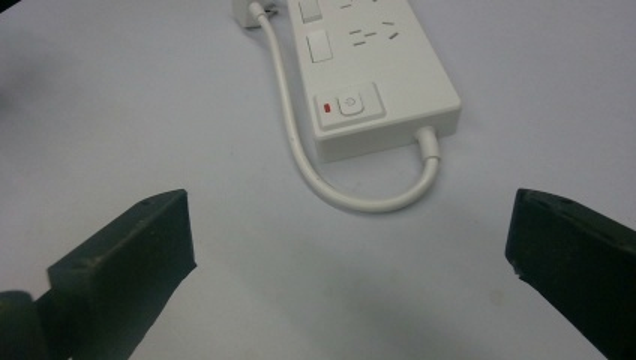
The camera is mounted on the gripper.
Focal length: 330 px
Question: Is the camera closer to the surface at column 363, row 54 than to the surface at column 546, row 305?
Answer: Nope

Question: which is deeper the surface at column 383, row 111 or the surface at column 536, row 267
Answer: The surface at column 383, row 111

Question: camera to the surface at column 149, row 155 distance pls
Answer: 9.1 inches

Question: Work out how far the surface at column 302, row 194 is from the camera's viewpoint.
Answer: 7.7 inches

Question: How far away does the surface at column 464, row 74 sit from the point where this was shot?
Answer: 8.7 inches

